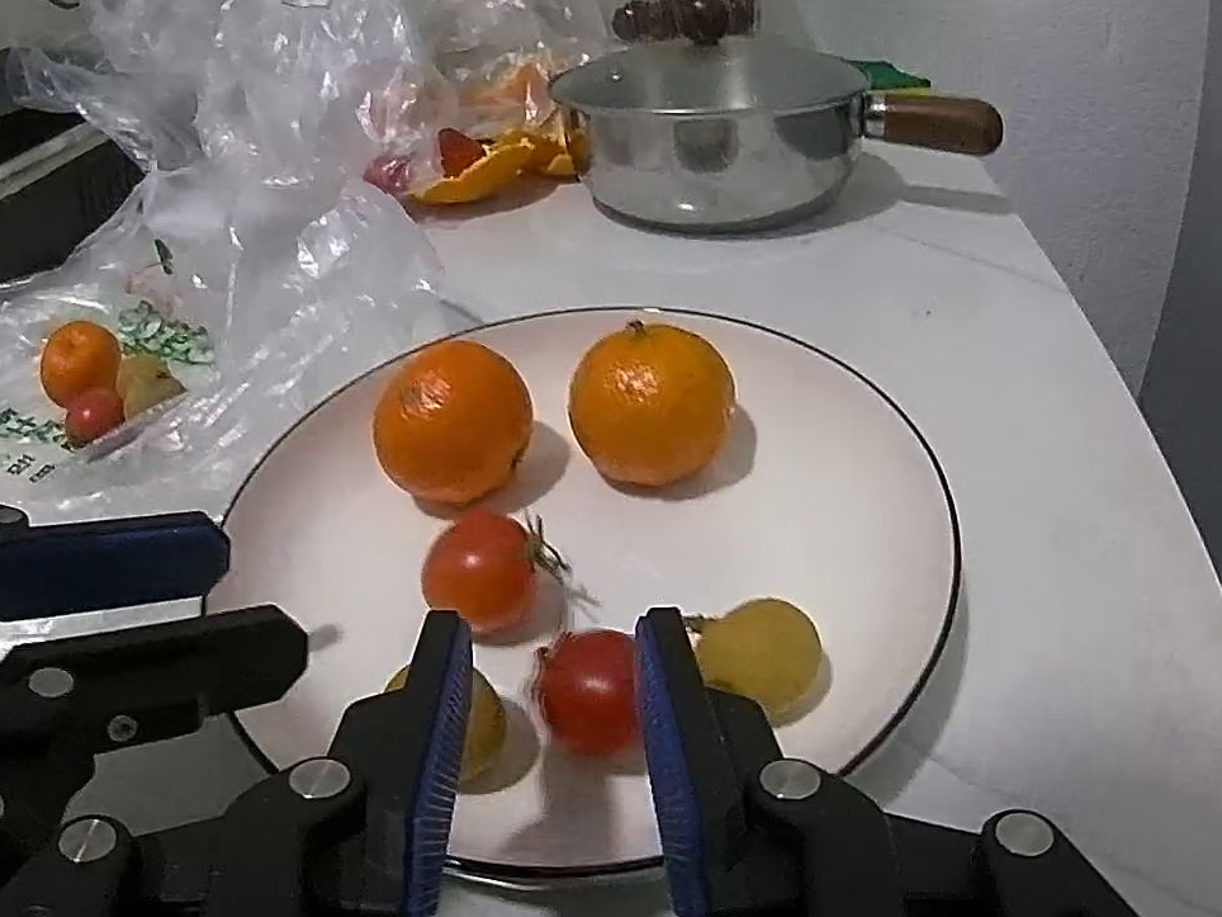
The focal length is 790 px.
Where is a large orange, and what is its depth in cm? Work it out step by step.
Position in the image: (453, 417)
Edge pixels: (410, 494), (496, 351)
Size in pixels = √((496 - 410)² + (494 - 351)²) = 167 px
True size ≈ 4.4 cm
Depth = focal length × true size / size in pixels = 790 × 4.4 / 167 = 20.8 cm
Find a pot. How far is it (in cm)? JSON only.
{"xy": [742, 132], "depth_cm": 31.5}
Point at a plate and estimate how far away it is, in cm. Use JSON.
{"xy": [819, 504], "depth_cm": 19.3}
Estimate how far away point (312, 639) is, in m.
0.180
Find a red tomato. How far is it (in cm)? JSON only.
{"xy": [587, 670], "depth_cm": 13.4}
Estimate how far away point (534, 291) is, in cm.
33.5
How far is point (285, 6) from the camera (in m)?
0.387
